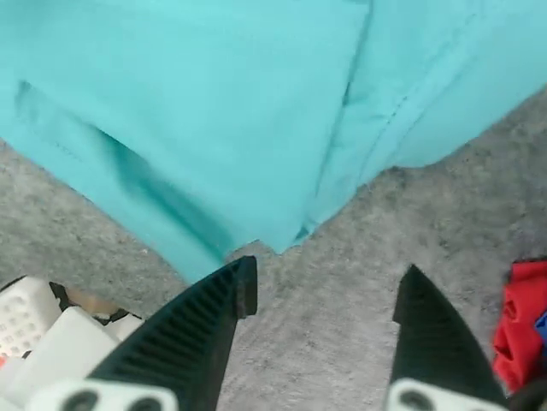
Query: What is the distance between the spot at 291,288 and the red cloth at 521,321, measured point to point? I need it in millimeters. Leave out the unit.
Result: 102
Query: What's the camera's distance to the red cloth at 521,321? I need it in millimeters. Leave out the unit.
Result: 164
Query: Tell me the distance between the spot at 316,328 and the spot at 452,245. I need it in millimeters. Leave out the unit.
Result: 81
